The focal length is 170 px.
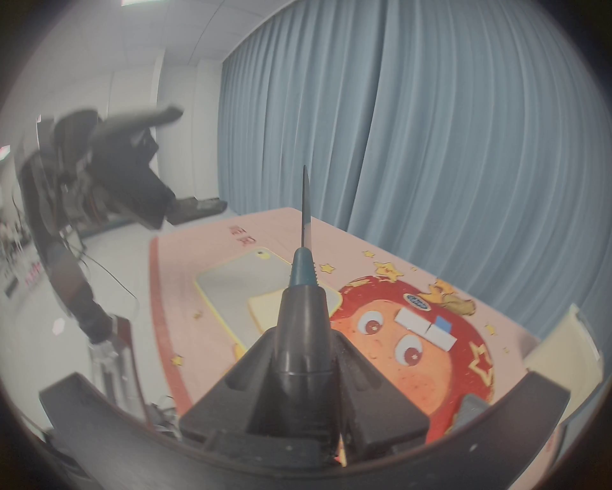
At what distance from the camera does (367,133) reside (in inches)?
33.63

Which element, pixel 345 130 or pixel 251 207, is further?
pixel 251 207

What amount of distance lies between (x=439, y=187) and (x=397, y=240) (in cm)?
41.0

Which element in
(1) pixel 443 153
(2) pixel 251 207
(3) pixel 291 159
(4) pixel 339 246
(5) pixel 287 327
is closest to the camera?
(5) pixel 287 327

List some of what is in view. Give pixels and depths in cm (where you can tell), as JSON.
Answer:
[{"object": "knife", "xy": [306, 211]}, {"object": "bread", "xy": [268, 305], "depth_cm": 26.9}]

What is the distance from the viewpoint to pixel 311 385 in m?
0.05

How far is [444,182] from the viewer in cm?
64.1

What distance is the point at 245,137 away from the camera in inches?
69.28

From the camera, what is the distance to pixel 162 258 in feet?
1.13

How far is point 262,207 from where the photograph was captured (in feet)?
6.25

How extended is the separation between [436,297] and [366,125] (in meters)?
0.98

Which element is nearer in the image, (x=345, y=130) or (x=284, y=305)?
(x=284, y=305)

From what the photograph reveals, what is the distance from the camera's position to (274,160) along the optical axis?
1.51m

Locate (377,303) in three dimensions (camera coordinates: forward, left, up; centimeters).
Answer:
(31.0, -14.5, -12.1)

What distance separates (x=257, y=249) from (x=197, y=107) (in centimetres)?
331.5

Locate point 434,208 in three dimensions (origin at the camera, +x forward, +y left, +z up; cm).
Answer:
(71.9, -67.0, 18.9)

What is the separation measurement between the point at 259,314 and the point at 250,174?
78.92 inches

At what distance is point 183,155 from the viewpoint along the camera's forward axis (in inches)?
90.26
